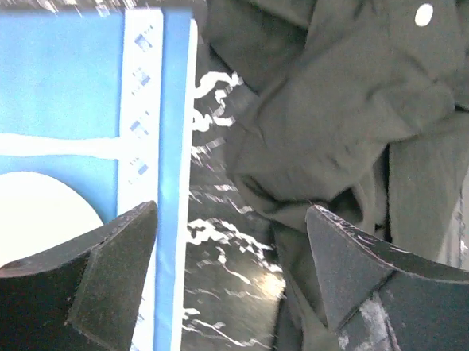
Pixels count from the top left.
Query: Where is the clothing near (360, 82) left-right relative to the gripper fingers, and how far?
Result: 94 millimeters to the right or so.
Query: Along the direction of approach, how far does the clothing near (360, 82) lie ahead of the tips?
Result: 122 millimeters in the pointing direction.
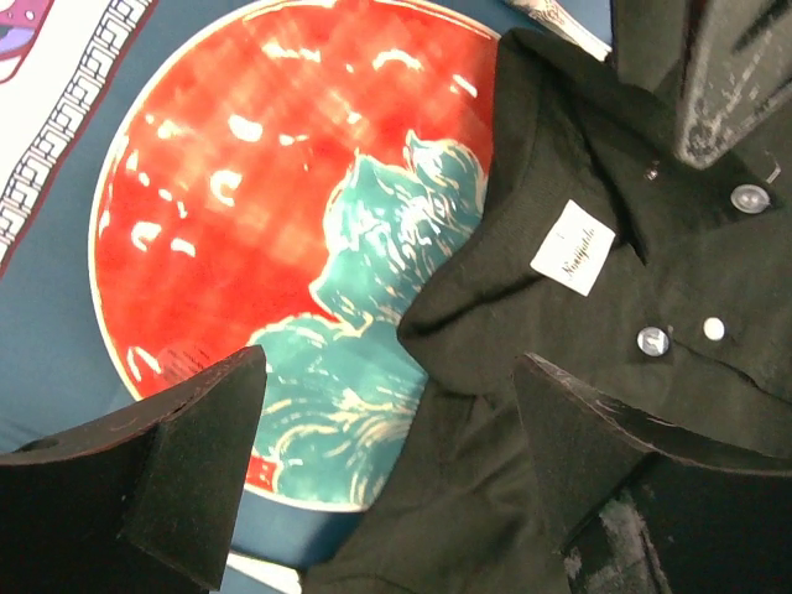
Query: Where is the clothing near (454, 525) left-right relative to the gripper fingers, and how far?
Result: 29 millimeters to the right or so.
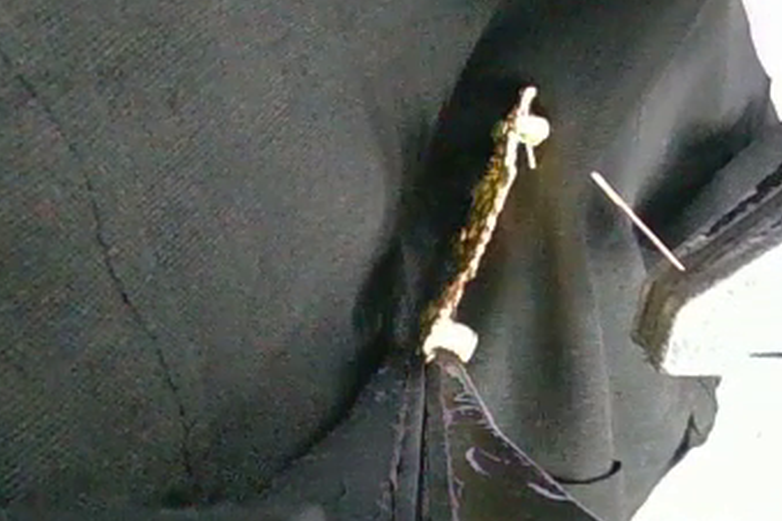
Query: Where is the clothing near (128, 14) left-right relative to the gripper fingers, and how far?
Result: 26 millimeters to the left or so.
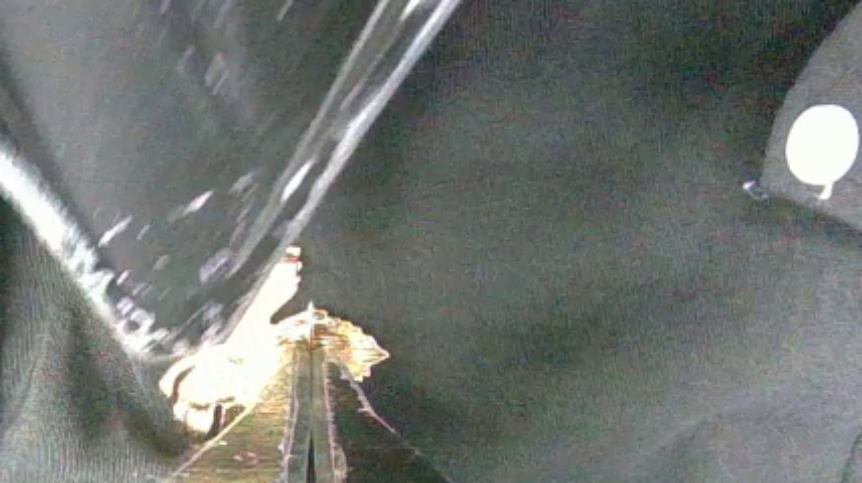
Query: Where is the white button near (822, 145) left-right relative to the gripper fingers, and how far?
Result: 77 millimeters to the right or so.
